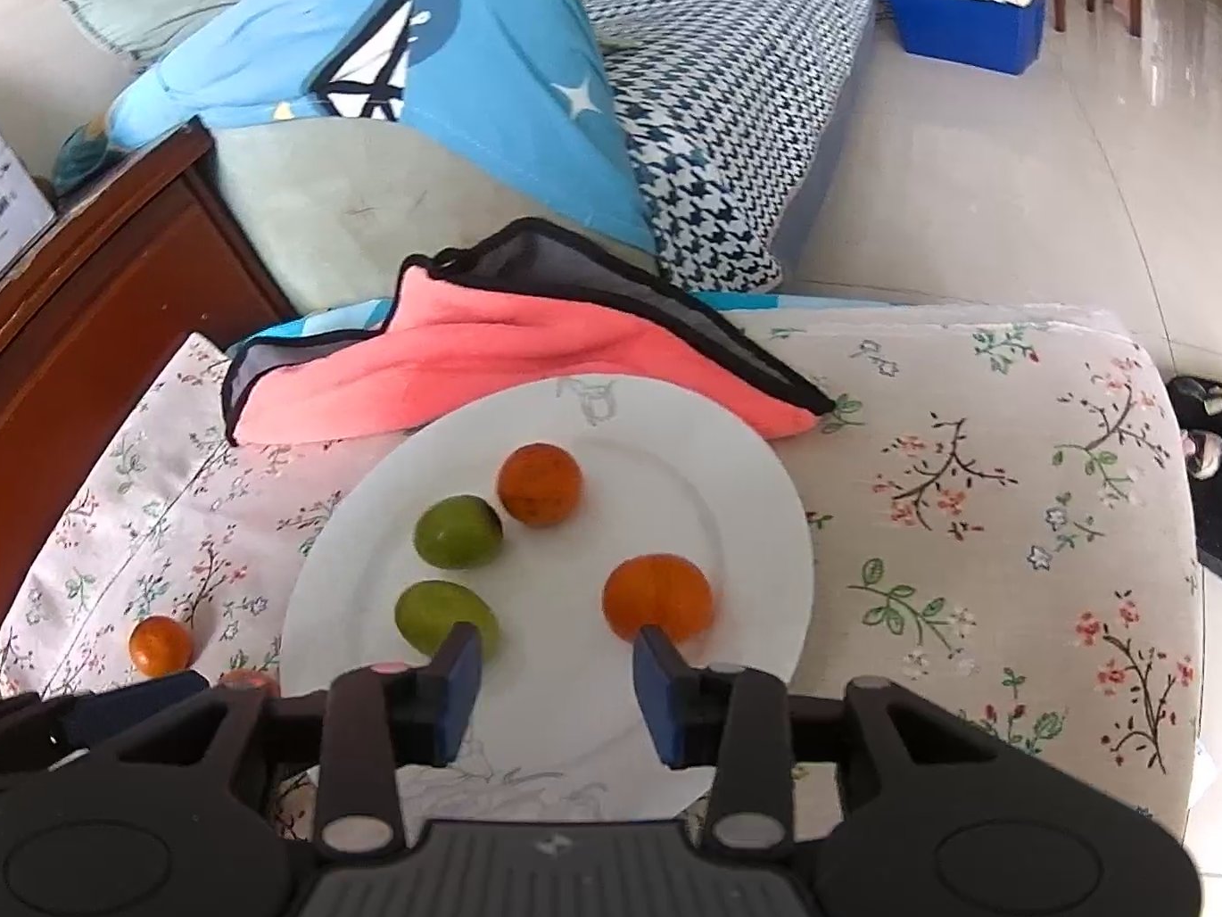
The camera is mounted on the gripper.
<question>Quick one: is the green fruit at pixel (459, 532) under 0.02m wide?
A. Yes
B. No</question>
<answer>B. No</answer>
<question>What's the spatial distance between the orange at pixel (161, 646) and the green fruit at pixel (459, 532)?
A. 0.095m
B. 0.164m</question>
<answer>B. 0.164m</answer>
